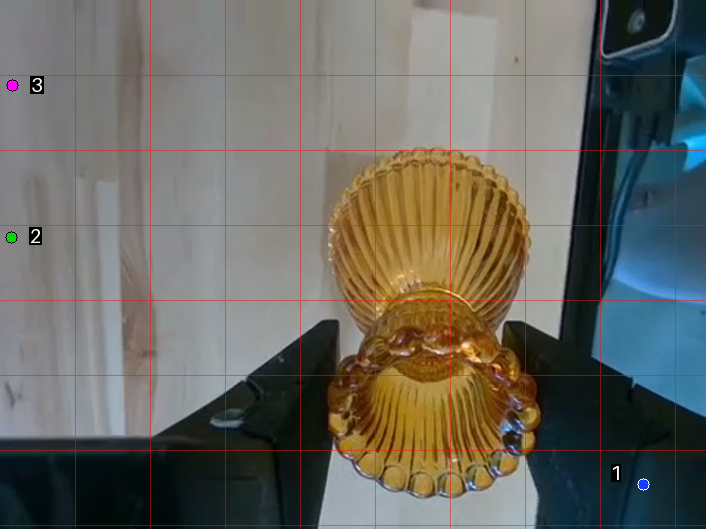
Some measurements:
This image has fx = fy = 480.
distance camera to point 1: 2 inches
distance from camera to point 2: 9 inches
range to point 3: 8 inches
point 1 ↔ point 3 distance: 10 inches
